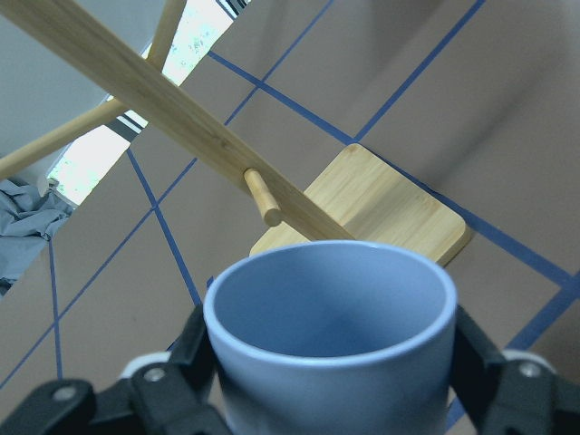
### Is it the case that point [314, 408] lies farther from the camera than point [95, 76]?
Nope

